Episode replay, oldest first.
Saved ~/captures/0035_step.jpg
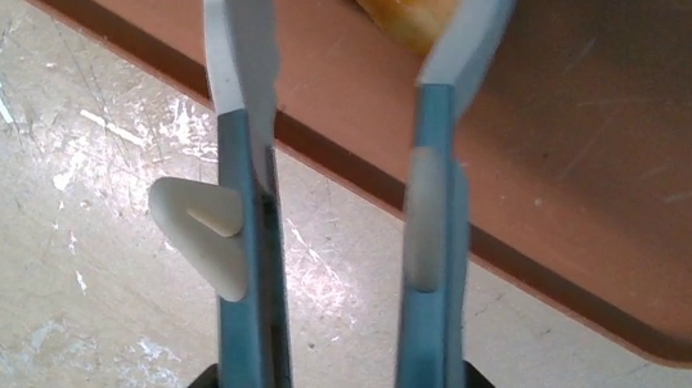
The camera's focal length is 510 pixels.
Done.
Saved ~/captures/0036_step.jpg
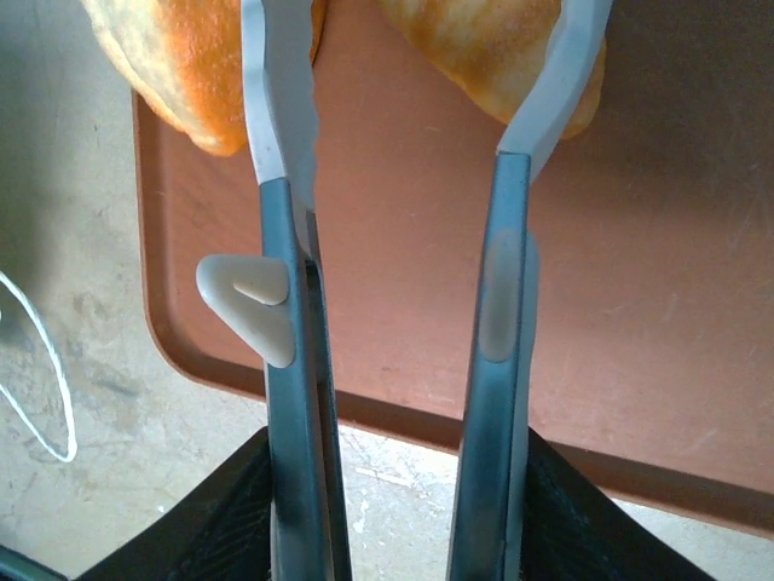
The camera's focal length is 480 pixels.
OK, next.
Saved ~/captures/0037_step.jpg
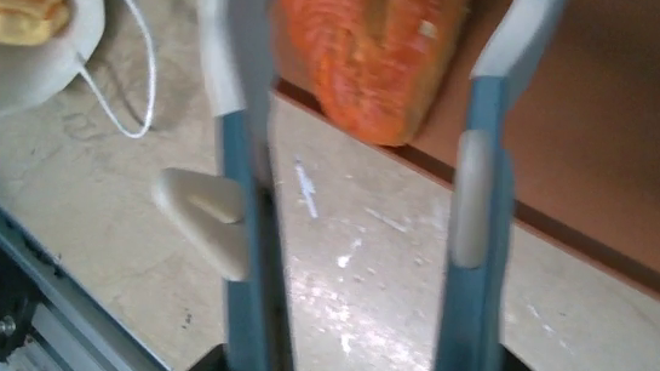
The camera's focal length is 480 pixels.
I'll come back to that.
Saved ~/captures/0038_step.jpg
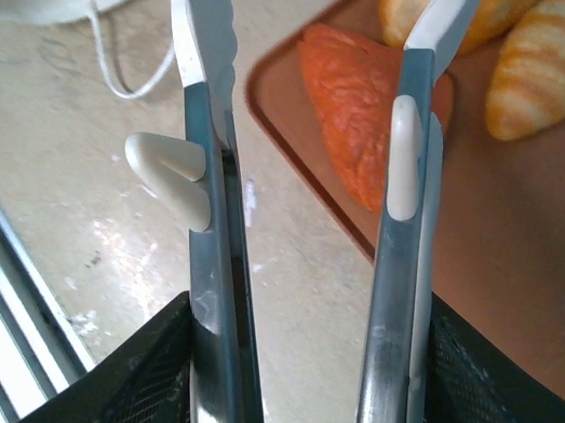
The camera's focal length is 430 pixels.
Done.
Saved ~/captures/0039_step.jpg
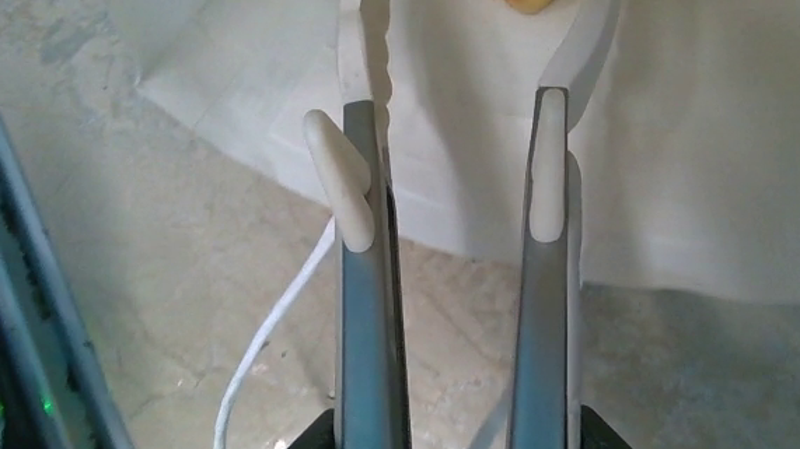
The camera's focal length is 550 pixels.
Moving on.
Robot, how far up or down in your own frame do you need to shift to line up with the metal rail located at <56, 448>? 8.7 centimeters down
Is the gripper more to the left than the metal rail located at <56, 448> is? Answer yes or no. No
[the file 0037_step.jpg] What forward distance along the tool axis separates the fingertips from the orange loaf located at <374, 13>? Approximately 14.5 centimeters
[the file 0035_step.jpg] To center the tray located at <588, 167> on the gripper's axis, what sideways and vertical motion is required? 8.9 centimeters right, 0.6 centimeters up
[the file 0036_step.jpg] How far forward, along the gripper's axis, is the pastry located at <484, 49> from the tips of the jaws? Approximately 8.8 centimeters
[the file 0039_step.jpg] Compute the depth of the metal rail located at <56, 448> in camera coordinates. Approximately 20.2 centimeters
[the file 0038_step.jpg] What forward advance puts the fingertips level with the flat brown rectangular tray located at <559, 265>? Approximately 14.1 centimeters
